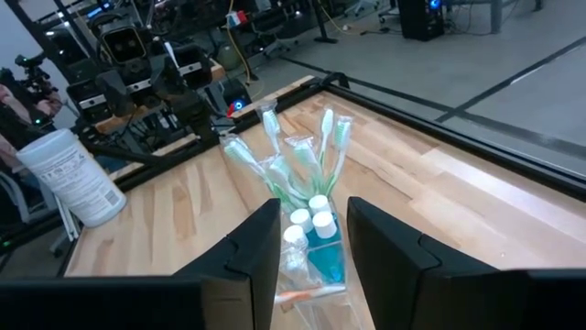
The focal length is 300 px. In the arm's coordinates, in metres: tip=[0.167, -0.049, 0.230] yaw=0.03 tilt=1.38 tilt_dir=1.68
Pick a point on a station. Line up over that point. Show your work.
Station: at (307, 233)
Spot straight below the gripper: below the image
Gap right in the image: about -0.056 m
Gap up in the image: about 0.155 m
Image right, in the arm's axes = (cos(yaw), sin(yaw)) = (cos(0.03), sin(0.03)) = (1.000, 0.030)
Image up, in the arm's axes = (-sin(yaw), cos(yaw)) = (-0.030, 1.000)
Move = gap right * image right + gap up * image up = -0.056 * (1.000, 0.030) + 0.155 * (-0.030, 1.000) = (-0.061, 0.153) m
New position = tip + move = (0.167, -0.049) + (-0.061, 0.153) = (0.106, 0.104) m
Distance to move = sqrt((-0.061)^2 + 0.153^2) = 0.165 m
Lined up already (within 0.02 m)? 0.165 >= 0.02, so no
